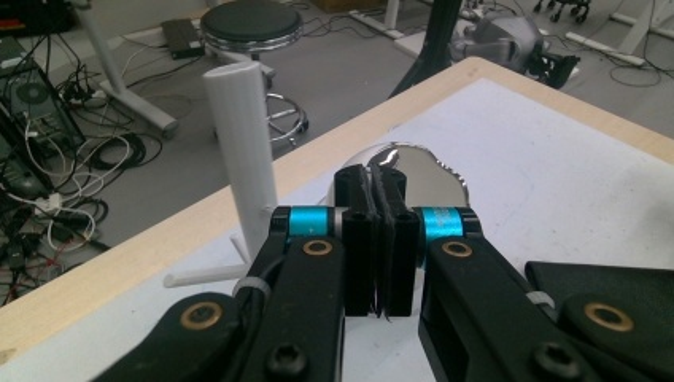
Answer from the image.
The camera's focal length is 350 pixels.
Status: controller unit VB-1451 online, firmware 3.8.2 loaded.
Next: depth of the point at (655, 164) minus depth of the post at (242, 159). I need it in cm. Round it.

37 centimetres

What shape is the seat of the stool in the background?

Round

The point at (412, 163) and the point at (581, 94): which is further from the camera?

The point at (581, 94)

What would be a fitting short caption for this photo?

Robot gripper over a lab table

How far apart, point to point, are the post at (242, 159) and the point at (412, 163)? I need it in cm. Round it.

23 centimetres

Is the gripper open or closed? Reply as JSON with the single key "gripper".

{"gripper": "closed"}

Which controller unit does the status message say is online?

The controller unit online is VB-1451.

